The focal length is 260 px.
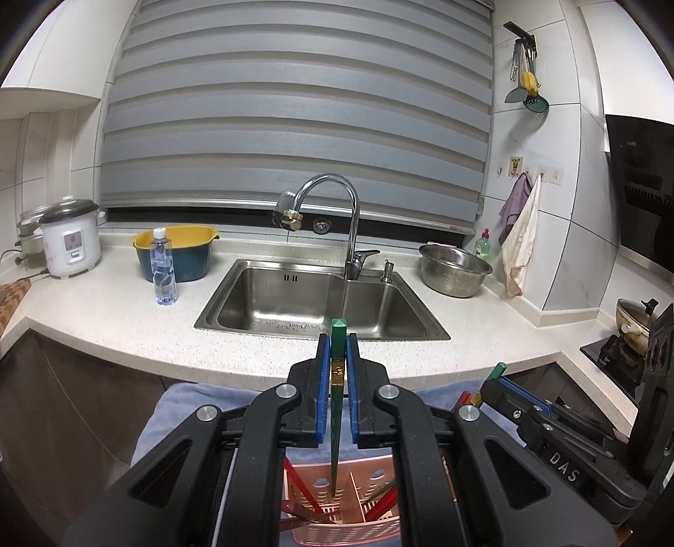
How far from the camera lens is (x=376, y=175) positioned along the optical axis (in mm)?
906

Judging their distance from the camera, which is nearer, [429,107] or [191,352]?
[191,352]

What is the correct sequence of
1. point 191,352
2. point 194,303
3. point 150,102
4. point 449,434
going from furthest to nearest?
1. point 150,102
2. point 194,303
3. point 191,352
4. point 449,434

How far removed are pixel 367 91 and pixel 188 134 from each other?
67.6 cm

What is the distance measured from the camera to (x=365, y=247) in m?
0.975

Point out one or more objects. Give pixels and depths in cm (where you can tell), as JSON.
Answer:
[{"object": "water bottle", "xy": [162, 269]}, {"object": "steel sink", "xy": [295, 303], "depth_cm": 89.5}, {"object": "white counter", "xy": [105, 320]}, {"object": "blue towel", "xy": [177, 415], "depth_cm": 32.4}, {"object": "green chopstick", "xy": [336, 404]}, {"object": "pink slotted basket", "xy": [358, 532]}]

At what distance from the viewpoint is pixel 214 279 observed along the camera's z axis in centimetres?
69.0

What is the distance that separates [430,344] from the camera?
0.537 m

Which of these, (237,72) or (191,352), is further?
(237,72)

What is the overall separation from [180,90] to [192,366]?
0.970 m

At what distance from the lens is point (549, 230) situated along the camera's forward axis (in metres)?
0.620

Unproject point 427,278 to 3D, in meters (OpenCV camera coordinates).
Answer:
(0.307, 0.019, 0.848)

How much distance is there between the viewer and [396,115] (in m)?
0.824

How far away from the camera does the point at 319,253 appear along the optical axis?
3.033ft

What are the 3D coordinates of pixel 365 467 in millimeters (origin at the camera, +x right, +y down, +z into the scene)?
(26, 183, 193)

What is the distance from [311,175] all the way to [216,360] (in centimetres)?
70.1

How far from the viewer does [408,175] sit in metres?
0.918

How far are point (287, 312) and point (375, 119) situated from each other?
2.525ft
